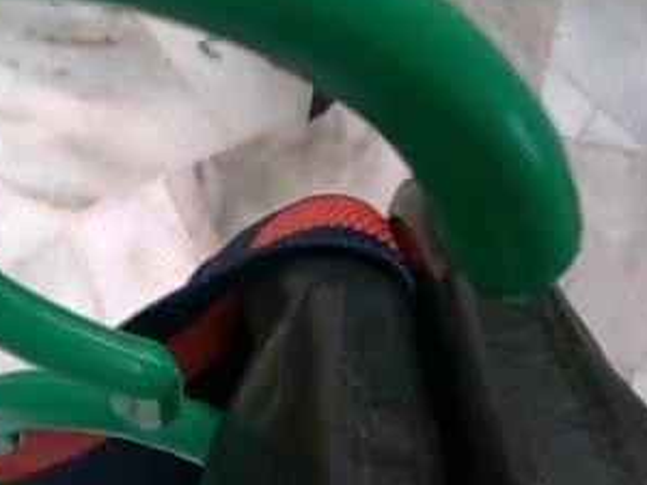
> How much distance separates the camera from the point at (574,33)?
I'd say 123.2 cm.
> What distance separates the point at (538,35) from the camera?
Somewhere near 121.3 cm.
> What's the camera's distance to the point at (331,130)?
Roughly 106.0 cm.
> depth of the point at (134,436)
Depth: 9.5 cm.
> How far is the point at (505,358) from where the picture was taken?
The depth is 6.6 cm.
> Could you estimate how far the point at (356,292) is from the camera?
Roughly 7.2 cm from the viewpoint.
